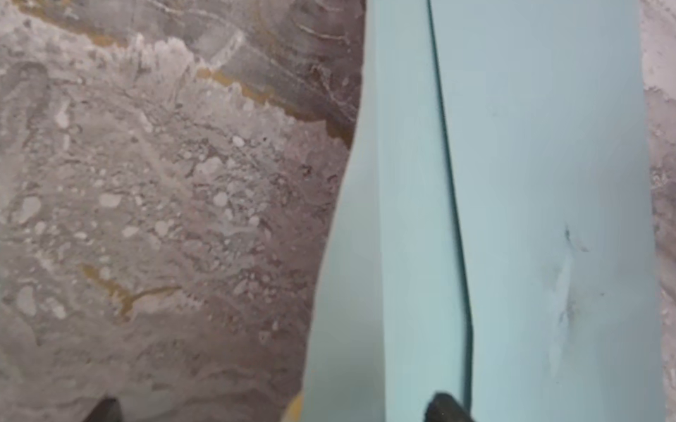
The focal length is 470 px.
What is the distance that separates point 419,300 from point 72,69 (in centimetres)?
10.2

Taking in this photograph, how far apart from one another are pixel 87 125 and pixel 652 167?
186 mm

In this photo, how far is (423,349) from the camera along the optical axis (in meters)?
0.136

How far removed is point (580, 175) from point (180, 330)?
0.436 feet

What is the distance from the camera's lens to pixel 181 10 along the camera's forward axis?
10.2cm

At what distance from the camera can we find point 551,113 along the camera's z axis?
0.159 m

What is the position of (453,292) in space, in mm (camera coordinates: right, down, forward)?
(31, 20, 142)

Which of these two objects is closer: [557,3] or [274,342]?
[274,342]

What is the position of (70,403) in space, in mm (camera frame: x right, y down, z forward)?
(-55, 36, 95)

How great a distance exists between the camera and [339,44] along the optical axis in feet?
0.401

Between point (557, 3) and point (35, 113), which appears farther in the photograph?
point (557, 3)

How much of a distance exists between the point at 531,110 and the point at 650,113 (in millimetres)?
58

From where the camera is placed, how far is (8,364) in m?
0.089

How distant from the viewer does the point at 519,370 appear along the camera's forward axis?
0.503 ft

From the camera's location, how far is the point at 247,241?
112 millimetres

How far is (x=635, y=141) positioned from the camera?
17.9cm

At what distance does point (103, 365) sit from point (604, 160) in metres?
0.162

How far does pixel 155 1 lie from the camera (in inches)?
3.91

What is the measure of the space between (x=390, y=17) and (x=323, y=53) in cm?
2.3

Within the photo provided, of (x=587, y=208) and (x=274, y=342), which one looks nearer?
(x=274, y=342)

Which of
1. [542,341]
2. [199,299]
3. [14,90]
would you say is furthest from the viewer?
[542,341]

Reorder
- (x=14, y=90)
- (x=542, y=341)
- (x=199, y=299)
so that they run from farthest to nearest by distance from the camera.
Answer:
(x=542, y=341)
(x=199, y=299)
(x=14, y=90)

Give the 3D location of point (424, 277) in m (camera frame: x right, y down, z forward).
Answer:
(0.022, 0.016, 0.137)
